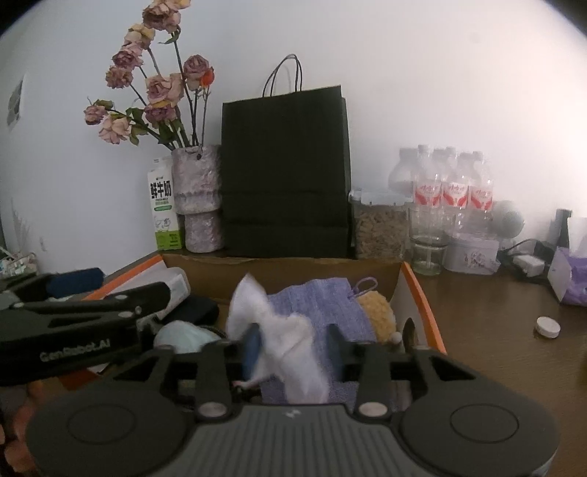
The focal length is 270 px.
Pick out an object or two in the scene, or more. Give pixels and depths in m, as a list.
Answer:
- white tissue (283, 330): 0.145 m
- box (279, 268): 0.331 m
- black paper bag (286, 173): 0.489 m
- purple towel (319, 297): 0.239 m

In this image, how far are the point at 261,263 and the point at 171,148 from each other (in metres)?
0.41

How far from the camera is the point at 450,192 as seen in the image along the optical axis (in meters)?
0.47

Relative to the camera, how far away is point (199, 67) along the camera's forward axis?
1.280 ft

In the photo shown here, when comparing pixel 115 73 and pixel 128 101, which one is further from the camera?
pixel 128 101

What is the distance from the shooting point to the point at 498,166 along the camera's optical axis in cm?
45.5

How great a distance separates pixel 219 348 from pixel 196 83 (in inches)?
20.46

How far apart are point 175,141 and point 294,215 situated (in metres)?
0.34

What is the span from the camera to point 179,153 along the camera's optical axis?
521 millimetres

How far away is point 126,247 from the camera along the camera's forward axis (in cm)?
83.5

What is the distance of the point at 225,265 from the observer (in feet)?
1.14

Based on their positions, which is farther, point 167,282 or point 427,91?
point 427,91

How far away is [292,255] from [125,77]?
0.57 meters

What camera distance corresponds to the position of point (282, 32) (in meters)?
0.47

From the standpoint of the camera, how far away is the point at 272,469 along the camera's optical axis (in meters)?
0.04

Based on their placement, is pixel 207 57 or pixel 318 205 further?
pixel 207 57

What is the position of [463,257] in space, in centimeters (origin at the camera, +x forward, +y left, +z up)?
(42.7, -30.7, 1.4)

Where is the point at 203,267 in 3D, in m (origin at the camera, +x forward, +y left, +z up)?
(0.355, 0.123, -0.003)
